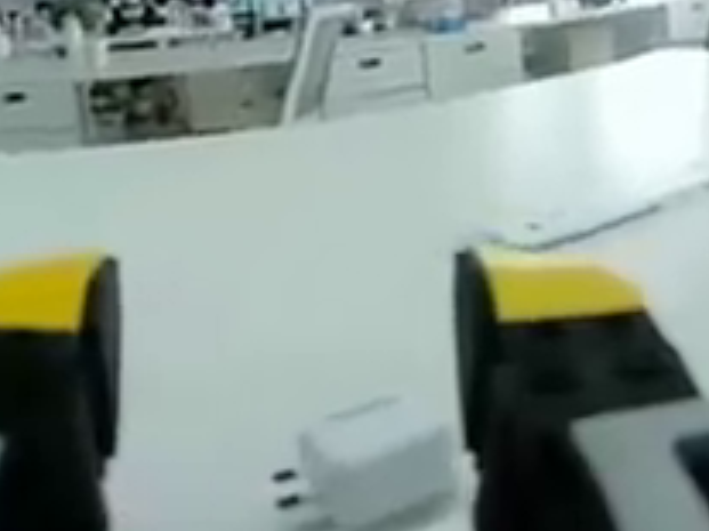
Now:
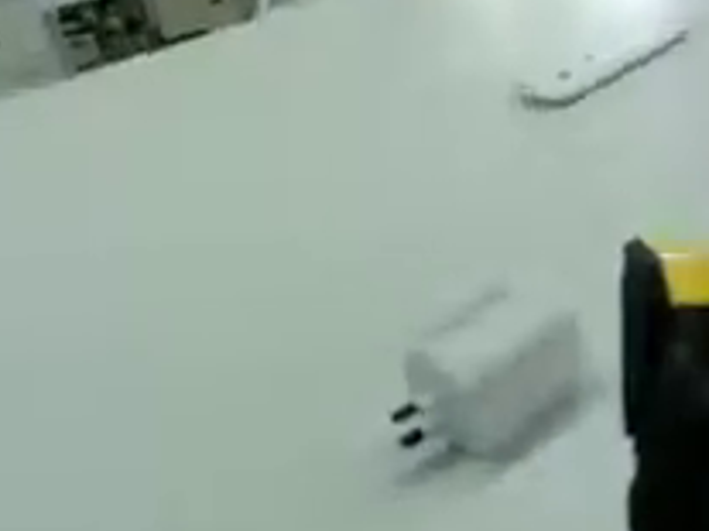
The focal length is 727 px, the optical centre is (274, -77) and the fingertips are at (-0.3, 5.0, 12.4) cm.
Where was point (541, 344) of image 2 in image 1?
[416, 446]
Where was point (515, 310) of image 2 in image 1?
[400, 415]
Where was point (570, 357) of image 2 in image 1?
[441, 464]
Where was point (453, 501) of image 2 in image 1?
out of view
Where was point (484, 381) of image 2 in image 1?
[360, 465]
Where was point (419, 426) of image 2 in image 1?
[296, 492]
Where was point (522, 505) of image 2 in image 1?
out of view
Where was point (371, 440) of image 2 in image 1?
[257, 502]
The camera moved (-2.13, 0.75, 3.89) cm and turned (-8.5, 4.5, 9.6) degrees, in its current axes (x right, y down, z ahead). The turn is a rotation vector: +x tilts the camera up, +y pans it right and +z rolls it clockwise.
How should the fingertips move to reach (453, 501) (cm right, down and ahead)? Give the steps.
Same point in image 1: out of view, so can't triangulate
Depth ≈ 15.6 cm
Right of the camera ≈ 5.2 cm
Down from the camera ≈ 16.8 cm
From the fingertips = (right, down, depth) − fingertips = (5.2, 16.8, 15.6) − (-0.3, 5.0, 12.4) = (5.5, 11.8, 3.2) cm
Between the fingers? no
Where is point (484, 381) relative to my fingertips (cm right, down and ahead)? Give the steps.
Same point in image 1: (360, 465)
Lens distortion: large, but it has little effect on this depth
Corrected for the turn = (360, 465) rotated by (8.5, -4.5, -9.6) degrees = (369, 294)
Shift in x = 369 − 484 = -115 px
Pixels from centre = 369 − 274 = 95 px
Depth = (focal length × move right − pixels from centre × move ahead) ÷ shift = (727 × (-2.13) − 95 × 3.89) ÷ (-115) = (-1548.51 − 369.55) ÷ (-115) = -1918.06 ÷ (-115) = 16.7 cm
Right of the camera ≈ 5.9 cm
Down from the camera ≈ 12.8 cm
From the fingertips = (right, down, depth) − fingertips = (5.9, 12.8, 16.7) − (-0.3, 5.0, 12.4) = (6.2, 7.8, 4.3) cm
Between the fingers? no
